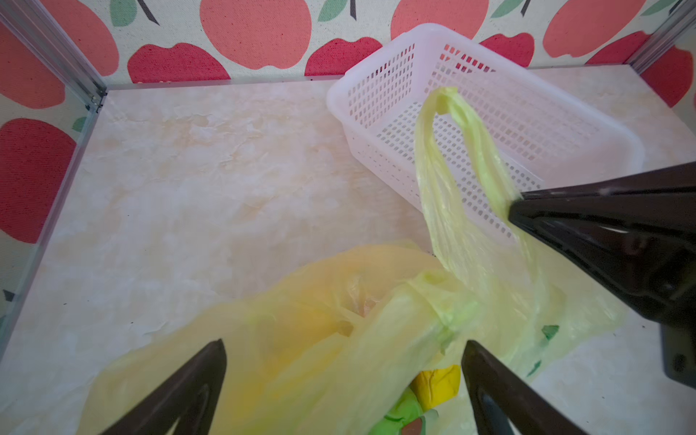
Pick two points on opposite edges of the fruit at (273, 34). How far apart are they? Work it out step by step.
Actual size: about 18.5 cm
Opposite edges: (206, 34), (310, 34)
Apparent size = 310 - 206 = 104 px
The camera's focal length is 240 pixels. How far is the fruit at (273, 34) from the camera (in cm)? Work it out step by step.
Distance = focal length * actual size / apparent size = 240 * 18.5 / 104 = 42.7 cm
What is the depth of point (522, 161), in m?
0.402
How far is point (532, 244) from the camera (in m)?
0.163
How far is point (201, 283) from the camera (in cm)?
31.1
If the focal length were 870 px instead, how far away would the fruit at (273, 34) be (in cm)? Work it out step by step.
Distance = focal length * actual size / apparent size = 870 * 18.5 / 104 = 154.8 cm
